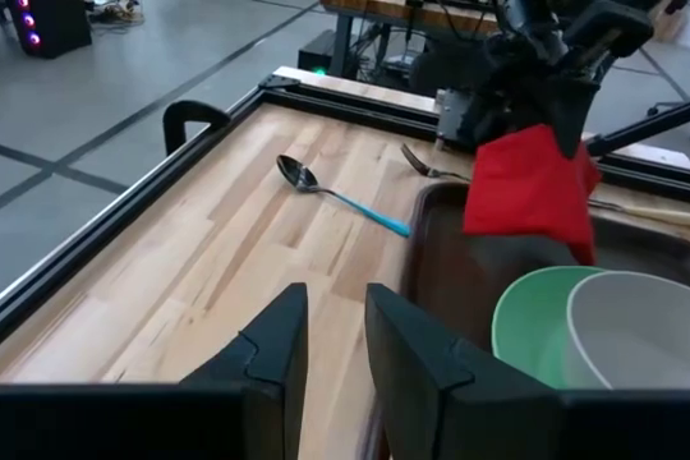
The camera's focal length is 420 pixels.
How far must the end effector move forward until its tips are level with the white bowl at column 638, row 346 (cm)? Format: JSON
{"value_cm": 21.9}

Estimate the gripper-frame move that brings the fingertips to the green plate at column 529, row 331. Report lengths in cm. Format: JSON Count left and up and forward as positive.
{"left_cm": -19.7, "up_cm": -15.9, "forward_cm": 23.1}

If the gripper were to line up with the white bowl at column 638, row 346, would it shift left or right? Format: JSON
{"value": "right"}

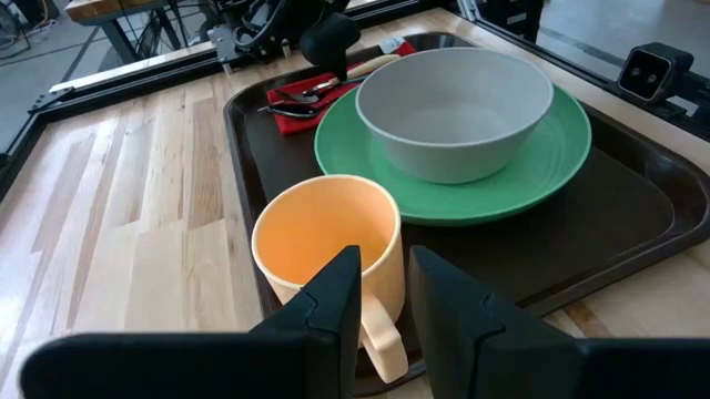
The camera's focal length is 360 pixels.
How far must the end effector move forward until its tips are level with the cup at column 336, row 211 (cm)? Format: JSON
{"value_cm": 13.6}

If the gripper were to line up with the cup at column 336, row 211, would it shift left or right? Format: JSON
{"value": "left"}

